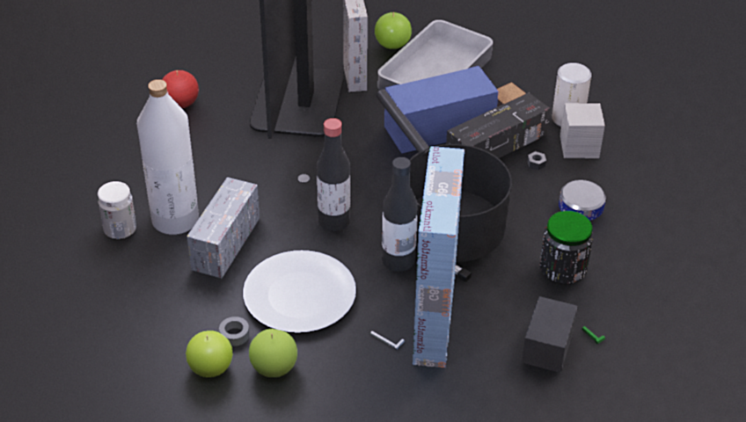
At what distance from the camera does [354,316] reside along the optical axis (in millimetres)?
2151

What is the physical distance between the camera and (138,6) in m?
2.852

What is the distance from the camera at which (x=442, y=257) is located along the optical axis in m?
1.893

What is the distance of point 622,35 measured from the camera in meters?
2.784

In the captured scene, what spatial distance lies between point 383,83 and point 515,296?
636mm

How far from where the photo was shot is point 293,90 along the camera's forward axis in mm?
2606

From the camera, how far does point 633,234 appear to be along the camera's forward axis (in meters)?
2.309

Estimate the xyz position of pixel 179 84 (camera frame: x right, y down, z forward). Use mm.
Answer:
(-393, -257, 2524)

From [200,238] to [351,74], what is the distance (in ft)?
1.961

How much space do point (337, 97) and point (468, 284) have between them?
58.5cm

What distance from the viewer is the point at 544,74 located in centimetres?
267.4

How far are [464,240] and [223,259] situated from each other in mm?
432

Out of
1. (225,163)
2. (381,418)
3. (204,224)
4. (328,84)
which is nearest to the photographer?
(381,418)

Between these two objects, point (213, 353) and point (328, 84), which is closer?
point (213, 353)

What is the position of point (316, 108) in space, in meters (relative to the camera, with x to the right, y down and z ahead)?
(-0.117, -0.212, 2.562)

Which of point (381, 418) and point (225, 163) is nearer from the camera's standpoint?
point (381, 418)

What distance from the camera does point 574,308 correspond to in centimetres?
208.3
